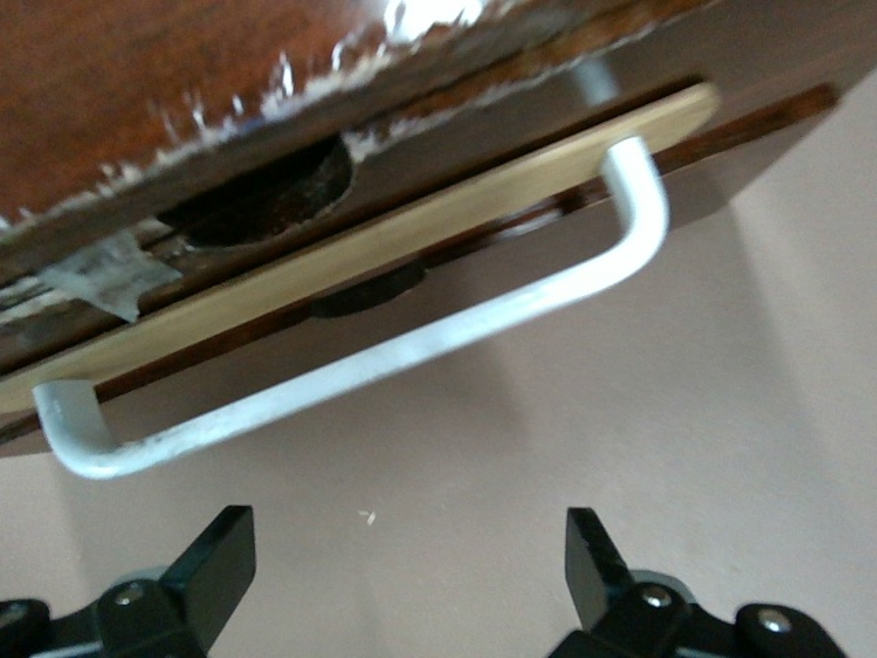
Operator: Tell me the sideways distance I'd have to cover to line up with the handle at pixel (84,444).
(1) left by 82 mm (2) right by 82 mm
Robot: (1) left by 82 mm
Operator: in the cam frame, jaws up or down toward the handle at pixel (84,444)
(1) up (2) down
Robot: (1) up
